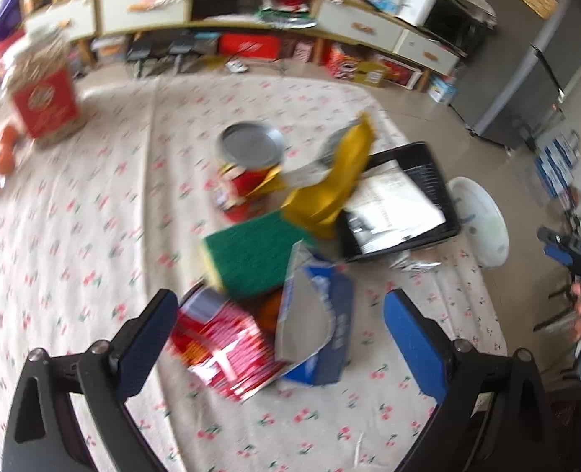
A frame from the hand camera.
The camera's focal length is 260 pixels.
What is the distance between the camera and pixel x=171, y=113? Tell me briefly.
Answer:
Around 11.0 in.
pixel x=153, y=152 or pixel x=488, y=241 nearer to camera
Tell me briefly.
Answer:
I'd say pixel x=153, y=152.
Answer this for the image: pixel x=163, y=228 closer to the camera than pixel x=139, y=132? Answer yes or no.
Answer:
yes
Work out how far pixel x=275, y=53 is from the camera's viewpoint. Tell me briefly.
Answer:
Maybe 39.1 in.
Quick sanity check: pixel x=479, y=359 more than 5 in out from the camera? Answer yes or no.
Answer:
no
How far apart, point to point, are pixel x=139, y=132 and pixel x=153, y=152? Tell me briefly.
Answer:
Approximately 1.6 in.
